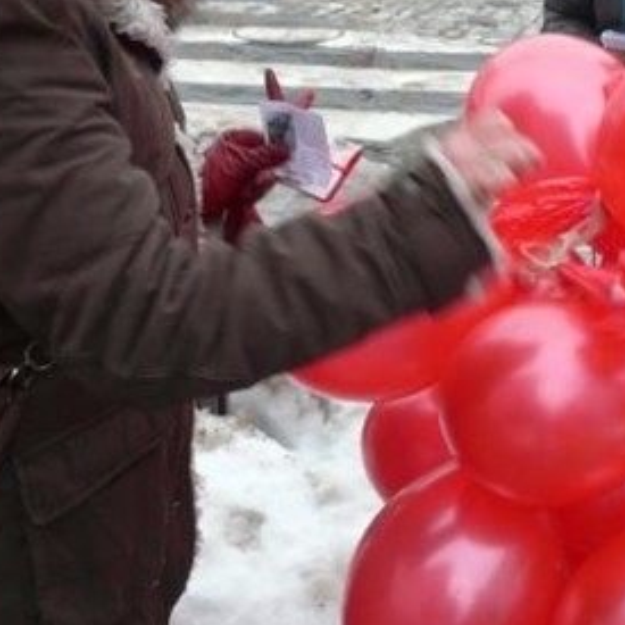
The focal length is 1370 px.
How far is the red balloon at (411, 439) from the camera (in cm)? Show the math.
Edges: (378, 402), (403, 490)
True size ≈ 13.2 cm
Size in the image = √((403 − 378)² + (490 − 402)²) = 91 px
Depth = focal length × true size ÷ size in the image = 1370 × 13.2 ÷ 91 = 198.7 cm
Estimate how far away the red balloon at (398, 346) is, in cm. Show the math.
Edges: (310, 390), (521, 291)
True size ≈ 29.0 cm
Size in the image = √((521 − 310)² + (390 − 291)²) = 233 px
Depth = focal length × true size ÷ size in the image = 1370 × 29.0 ÷ 233 = 170.5 cm
